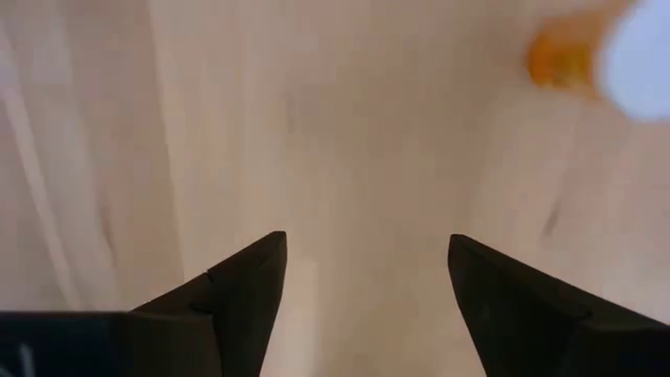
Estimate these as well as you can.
- distance from camera to the white cap: 0.113m
- vertical error from the tool axis to the white cap, wrist view: Up 0.057m
- the white cap sideways correction: Right 0.089m
